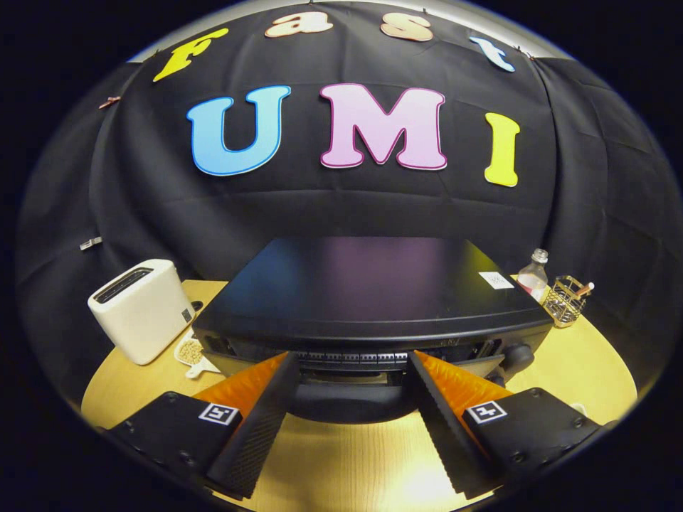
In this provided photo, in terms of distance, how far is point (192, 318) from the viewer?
418mm

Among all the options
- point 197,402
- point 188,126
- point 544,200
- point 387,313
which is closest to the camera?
point 197,402

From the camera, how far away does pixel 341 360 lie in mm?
148

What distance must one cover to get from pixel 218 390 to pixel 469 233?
788 millimetres

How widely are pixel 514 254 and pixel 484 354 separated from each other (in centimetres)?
79.3

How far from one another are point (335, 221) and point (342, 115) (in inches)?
14.01

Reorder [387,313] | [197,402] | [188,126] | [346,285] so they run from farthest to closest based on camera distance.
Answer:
1. [188,126]
2. [346,285]
3. [387,313]
4. [197,402]

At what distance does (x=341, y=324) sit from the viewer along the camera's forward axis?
0.166 metres

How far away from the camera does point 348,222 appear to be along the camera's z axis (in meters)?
0.665

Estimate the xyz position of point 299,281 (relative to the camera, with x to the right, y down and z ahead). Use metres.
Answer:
(-0.043, 0.029, 0.231)

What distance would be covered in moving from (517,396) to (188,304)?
1.792 feet

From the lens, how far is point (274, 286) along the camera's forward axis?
222 mm

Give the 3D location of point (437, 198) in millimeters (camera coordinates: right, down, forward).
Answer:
(282, -201, 635)

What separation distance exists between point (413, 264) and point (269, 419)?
0.226 metres

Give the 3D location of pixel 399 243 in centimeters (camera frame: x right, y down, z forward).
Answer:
(8.1, -2.0, 32.0)

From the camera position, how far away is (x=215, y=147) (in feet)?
1.818

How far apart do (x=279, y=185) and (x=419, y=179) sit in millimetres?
398

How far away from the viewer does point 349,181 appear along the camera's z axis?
0.616m

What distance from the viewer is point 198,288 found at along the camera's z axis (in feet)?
1.876

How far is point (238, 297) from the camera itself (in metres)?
0.205

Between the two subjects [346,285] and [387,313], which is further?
[346,285]

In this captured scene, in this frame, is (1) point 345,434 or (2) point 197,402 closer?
(2) point 197,402

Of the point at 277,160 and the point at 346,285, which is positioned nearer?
the point at 346,285
